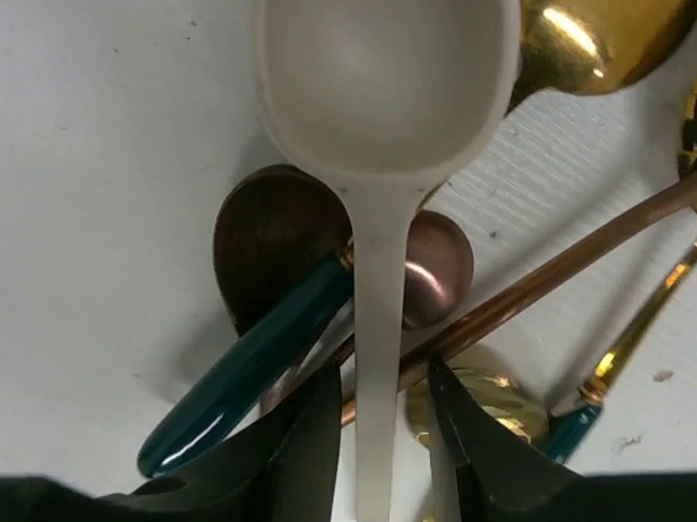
So the gripper opens to 3 cm. Is the teal handle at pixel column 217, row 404 too wide for it?
Options: Yes | No
Answer: No
Which way does the teal handle need to move, left or right, to be horizontally centred in the photo?
Options: left | right
Answer: right
